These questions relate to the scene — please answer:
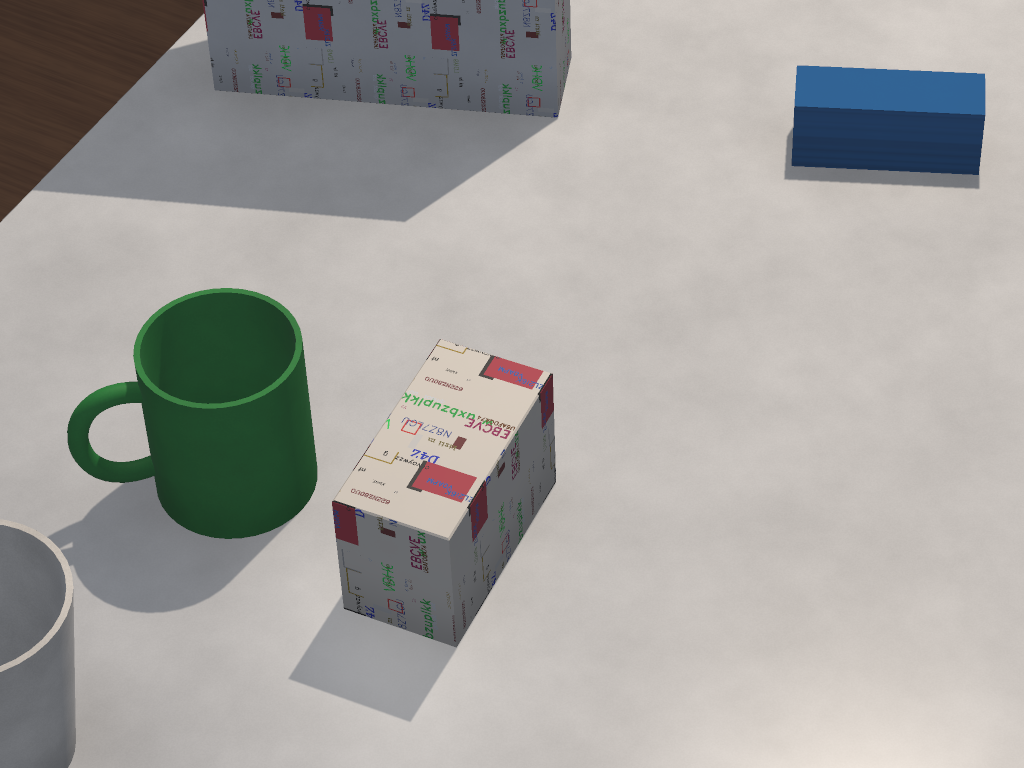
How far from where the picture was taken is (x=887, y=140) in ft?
5.080

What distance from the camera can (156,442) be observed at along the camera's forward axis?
137.4cm

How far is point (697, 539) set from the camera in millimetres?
1391

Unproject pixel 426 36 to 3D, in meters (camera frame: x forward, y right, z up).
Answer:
(1.573, -0.045, 0.184)

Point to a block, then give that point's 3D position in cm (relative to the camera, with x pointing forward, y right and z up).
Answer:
(888, 119), at (153.8, 19.5, 13.7)

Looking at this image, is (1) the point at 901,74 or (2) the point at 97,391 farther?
(1) the point at 901,74

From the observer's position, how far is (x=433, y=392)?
1.357 meters

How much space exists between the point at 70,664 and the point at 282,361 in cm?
20.8

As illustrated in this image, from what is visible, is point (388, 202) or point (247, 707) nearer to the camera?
point (247, 707)

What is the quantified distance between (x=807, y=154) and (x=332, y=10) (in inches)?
10.31

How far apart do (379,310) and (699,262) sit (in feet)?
0.544

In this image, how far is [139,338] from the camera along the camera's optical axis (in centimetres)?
136.8

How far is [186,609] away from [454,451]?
150 mm

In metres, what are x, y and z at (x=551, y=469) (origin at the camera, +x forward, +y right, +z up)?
(1.405, 0.019, -0.040)

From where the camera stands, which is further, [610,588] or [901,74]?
[901,74]

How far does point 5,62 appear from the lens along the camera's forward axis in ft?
8.934

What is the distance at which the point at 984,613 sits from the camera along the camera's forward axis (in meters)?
1.354

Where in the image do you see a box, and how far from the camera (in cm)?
[446, 492], 131.4 cm

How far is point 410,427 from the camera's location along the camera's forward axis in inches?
52.85
